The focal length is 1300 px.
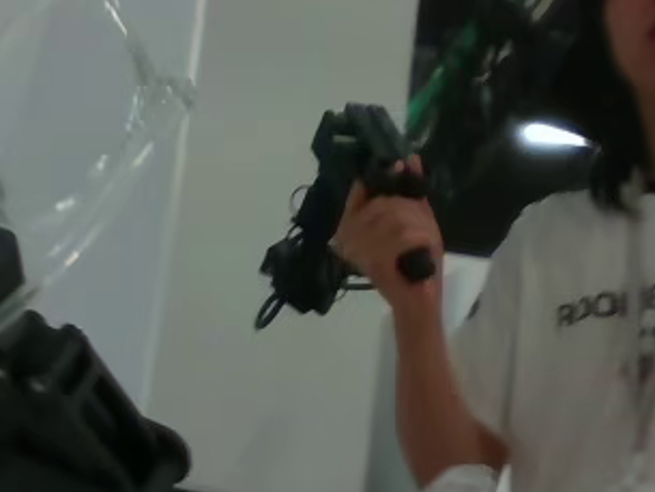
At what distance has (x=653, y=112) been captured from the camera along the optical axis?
1179 mm

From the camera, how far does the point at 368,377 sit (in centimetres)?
192.8

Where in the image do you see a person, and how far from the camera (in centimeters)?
(643, 280), 112.7 centimeters

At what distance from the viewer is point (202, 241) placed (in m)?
1.924

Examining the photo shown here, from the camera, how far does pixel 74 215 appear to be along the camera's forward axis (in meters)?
0.836

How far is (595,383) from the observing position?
1126 mm

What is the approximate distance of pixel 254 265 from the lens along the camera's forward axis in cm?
192.4

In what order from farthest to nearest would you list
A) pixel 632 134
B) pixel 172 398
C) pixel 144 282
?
pixel 172 398 > pixel 632 134 > pixel 144 282

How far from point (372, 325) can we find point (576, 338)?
2.632 ft

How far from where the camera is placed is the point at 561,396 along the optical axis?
114.6cm

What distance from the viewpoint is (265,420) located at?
1890 mm

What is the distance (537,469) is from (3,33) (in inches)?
23.31

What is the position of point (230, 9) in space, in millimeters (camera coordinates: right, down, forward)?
(-148, -361, 1996)

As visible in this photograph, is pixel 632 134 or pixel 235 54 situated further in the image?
pixel 235 54

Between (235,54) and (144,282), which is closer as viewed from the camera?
(144,282)

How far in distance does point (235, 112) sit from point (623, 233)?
0.916m

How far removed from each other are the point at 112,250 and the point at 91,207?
3.2 centimetres

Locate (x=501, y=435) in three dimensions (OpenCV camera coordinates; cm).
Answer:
(15.5, 17.0, 118.4)
